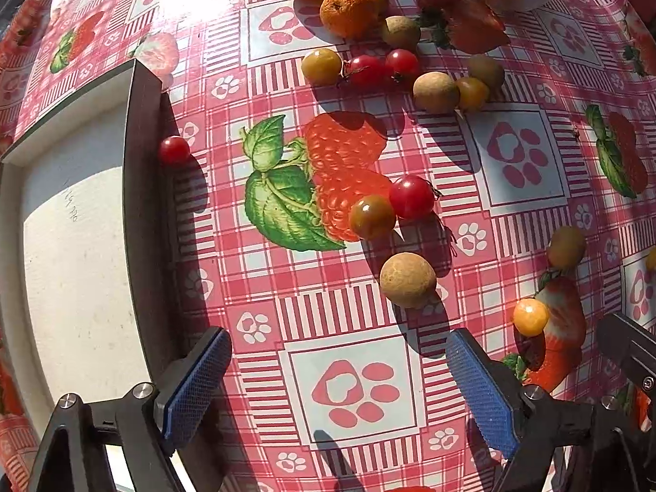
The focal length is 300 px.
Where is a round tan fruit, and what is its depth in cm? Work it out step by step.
Pixel: (407, 276)
Endpoints: (384, 264), (431, 296)
Span in pixels = sqrt((431 - 384)^2 + (296 - 264)^2) = 57 px
Actual span ≈ 2.6 cm
Distance from the camera = focal length * actual span / span in pixels = 300 * 2.6 / 57 = 13.7 cm
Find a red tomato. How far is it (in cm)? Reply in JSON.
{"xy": [174, 148], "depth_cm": 14.1}
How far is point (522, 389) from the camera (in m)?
0.067
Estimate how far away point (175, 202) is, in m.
0.155
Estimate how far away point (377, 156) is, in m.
0.154
